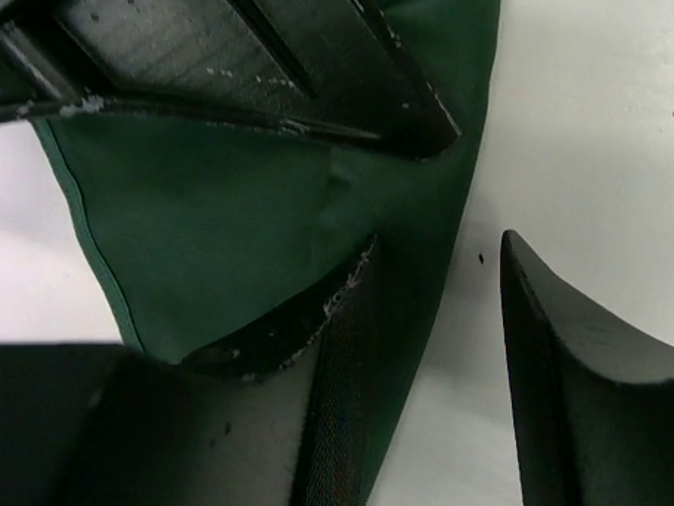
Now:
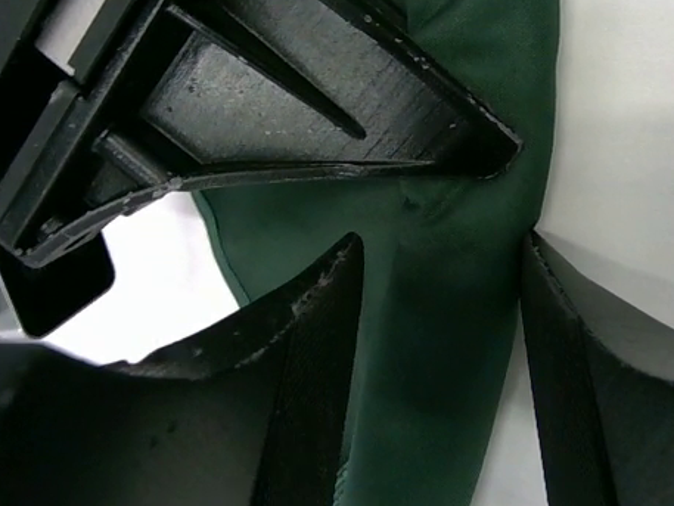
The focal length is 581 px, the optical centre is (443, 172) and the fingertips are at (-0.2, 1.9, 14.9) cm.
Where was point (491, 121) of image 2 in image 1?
[442, 110]
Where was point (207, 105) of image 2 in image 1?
[144, 24]
